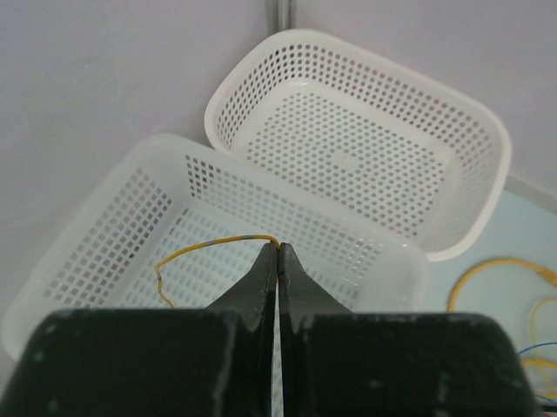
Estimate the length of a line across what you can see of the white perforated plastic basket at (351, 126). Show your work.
Actual size ≈ 35.7 cm
Opposite edges: (235, 68), (495, 202)
Size in the image = √((495 - 235)² + (202 - 68)²) = 292 px
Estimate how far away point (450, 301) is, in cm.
41.6
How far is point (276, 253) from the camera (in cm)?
12.9
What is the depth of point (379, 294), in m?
0.37
